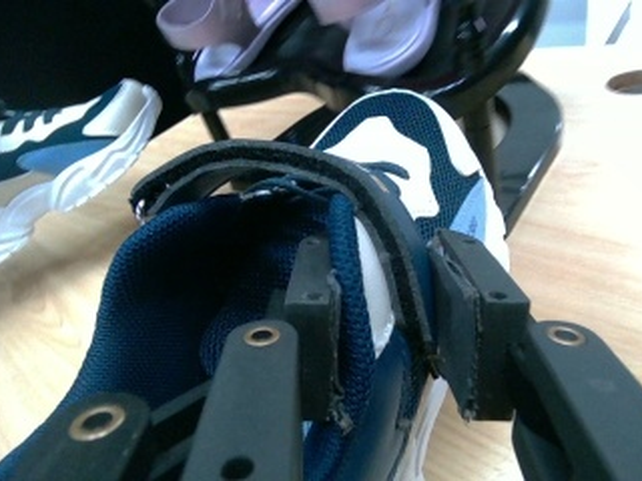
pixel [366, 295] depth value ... 3.5 in
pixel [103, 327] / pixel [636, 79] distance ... 17.2 in
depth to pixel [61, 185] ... 13.7 in
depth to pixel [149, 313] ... 4.3 in
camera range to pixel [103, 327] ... 4.1 in
